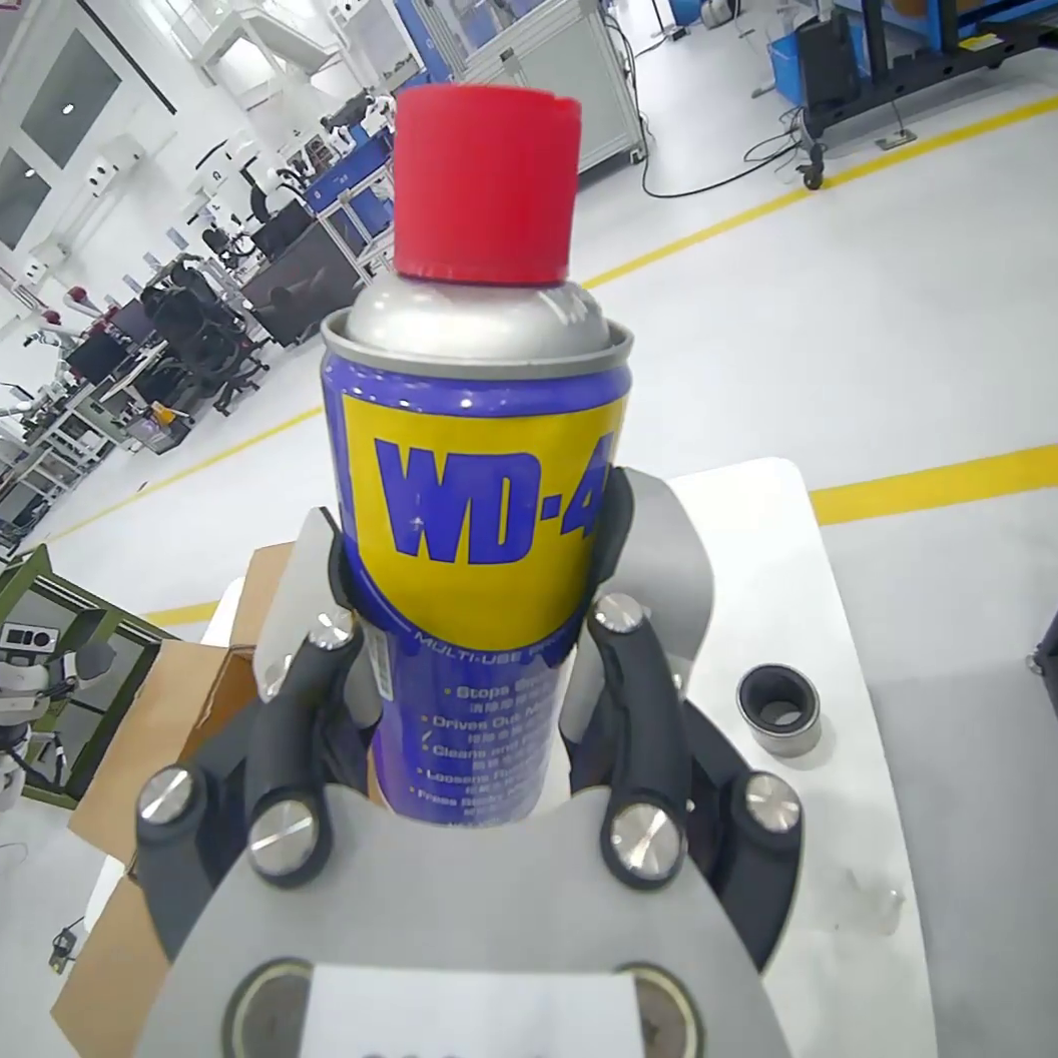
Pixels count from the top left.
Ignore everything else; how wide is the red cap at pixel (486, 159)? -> 3.0cm
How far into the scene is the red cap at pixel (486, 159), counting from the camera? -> 7.1cm
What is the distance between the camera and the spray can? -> 7.6cm
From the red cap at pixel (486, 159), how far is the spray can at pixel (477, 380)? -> 3.3cm
